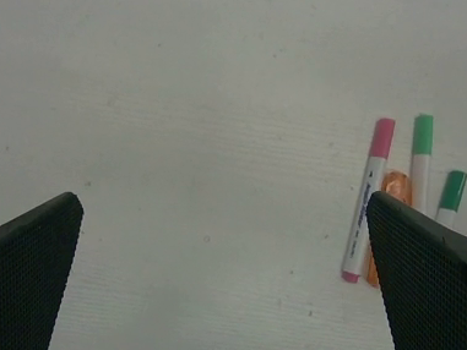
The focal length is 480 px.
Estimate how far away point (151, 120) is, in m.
0.344
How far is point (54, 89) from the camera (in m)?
0.340
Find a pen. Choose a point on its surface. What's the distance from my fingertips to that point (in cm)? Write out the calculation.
Where the fingertips would meet: pixel (217, 229), depth ~ 14.8 cm
Pen: pixel (385, 127), depth ~ 35.4 cm
Ahead = object depth - fingertip depth = 35.4 - 14.8 = 20.6 cm
Right of the fingertips ~ 11.3 cm
Down from the fingertips ~ -4.1 cm
Distance = sqrt(ahead**2 + right**2 + down**2) = sqrt(20.6**2 + 11.3**2 + (-4.1)**2) = 23.9 cm
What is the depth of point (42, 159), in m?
0.335
